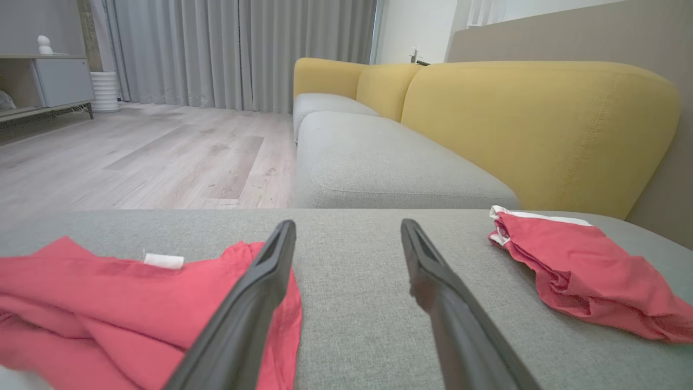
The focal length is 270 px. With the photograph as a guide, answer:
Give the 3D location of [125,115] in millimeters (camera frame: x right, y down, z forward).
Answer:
(-2066, -862, 2386)

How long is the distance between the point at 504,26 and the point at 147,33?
351.0 centimetres

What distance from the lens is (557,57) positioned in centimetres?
97.0

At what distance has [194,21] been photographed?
2.835 m

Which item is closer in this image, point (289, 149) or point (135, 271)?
point (135, 271)

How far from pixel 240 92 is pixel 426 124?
9.130 feet

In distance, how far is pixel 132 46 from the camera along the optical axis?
110.69 inches

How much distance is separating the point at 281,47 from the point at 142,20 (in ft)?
4.886

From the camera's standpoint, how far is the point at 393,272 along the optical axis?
0.261m

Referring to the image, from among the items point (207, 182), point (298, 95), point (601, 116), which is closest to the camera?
point (601, 116)

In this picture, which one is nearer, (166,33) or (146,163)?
(146,163)

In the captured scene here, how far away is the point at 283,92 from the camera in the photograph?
3.333 m

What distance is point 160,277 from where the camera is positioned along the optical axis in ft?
0.602

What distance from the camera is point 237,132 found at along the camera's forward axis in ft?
7.335

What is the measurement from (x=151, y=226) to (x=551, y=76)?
95.0 cm

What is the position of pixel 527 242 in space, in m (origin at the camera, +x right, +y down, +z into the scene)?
(0.195, 0.038, 0.284)

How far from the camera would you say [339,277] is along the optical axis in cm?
24.8

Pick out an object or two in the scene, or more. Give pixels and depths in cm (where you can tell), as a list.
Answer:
- folded garment (574, 266)
- rumpled garment (125, 303): 14.9 cm
- yellow backrest (530, 125): 72.5 cm
- low cabinet (48, 86)
